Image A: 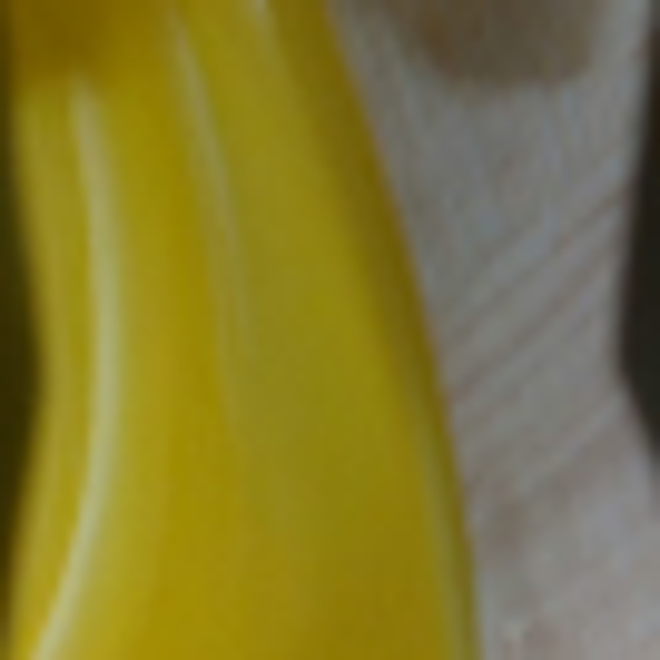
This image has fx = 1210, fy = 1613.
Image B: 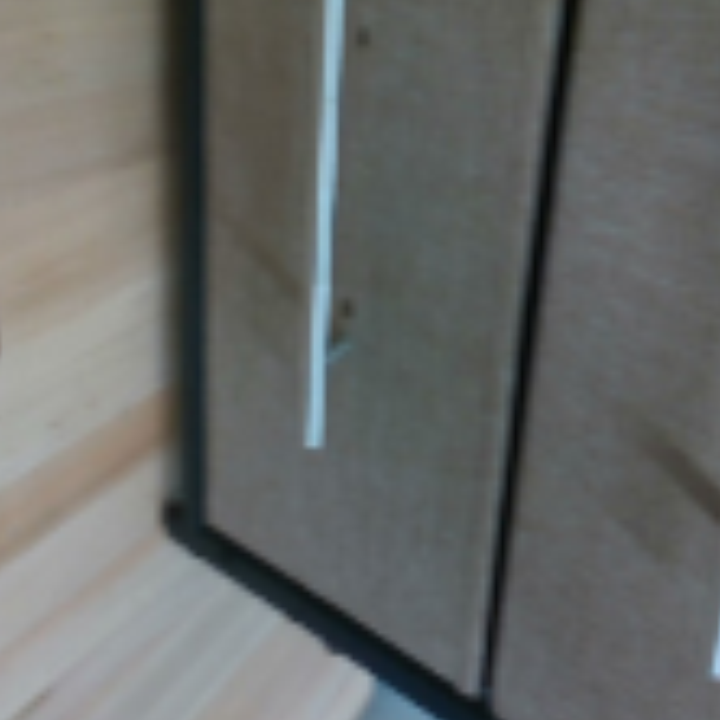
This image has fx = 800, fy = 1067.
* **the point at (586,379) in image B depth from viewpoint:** 36.6 cm
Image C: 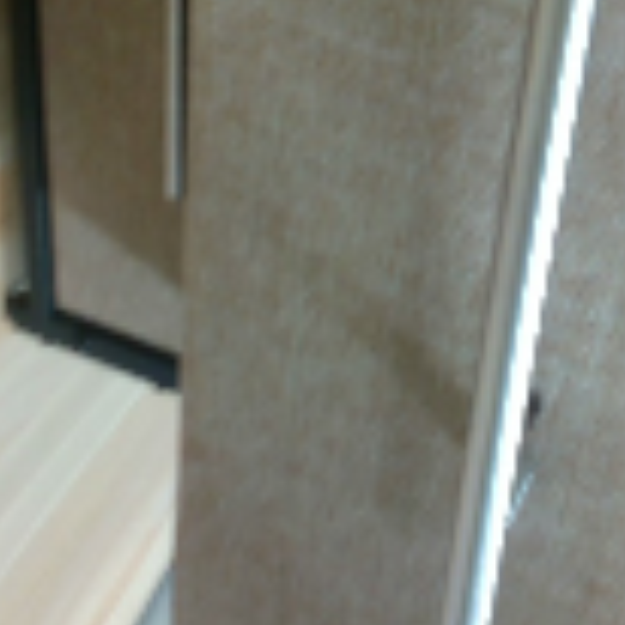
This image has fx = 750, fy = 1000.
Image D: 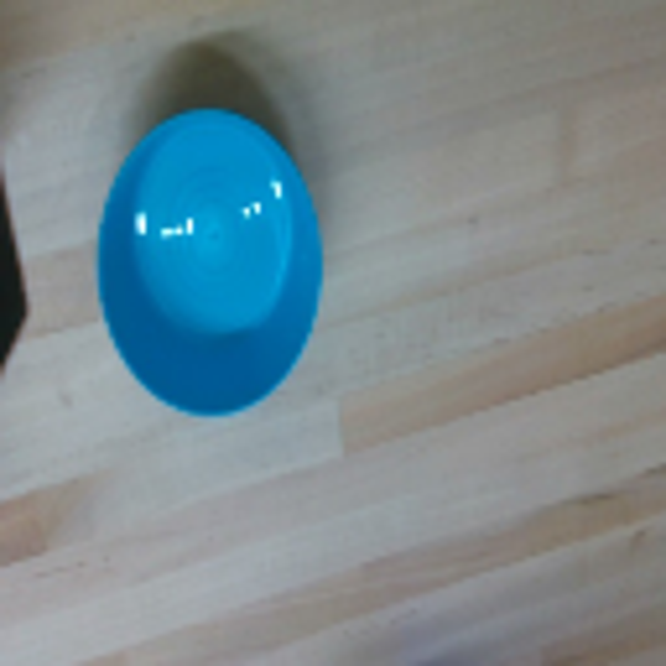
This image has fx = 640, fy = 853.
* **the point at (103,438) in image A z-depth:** 8.7 cm
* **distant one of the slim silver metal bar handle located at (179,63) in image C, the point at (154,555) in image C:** the point at (154,555) in image C
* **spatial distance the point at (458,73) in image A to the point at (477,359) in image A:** 1.8 cm
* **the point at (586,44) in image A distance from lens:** 8.8 cm
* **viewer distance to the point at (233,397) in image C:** 21.9 cm
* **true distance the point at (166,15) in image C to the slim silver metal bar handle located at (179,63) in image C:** 2.2 cm
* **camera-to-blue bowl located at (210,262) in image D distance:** 37.7 cm
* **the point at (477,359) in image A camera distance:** 9.6 cm
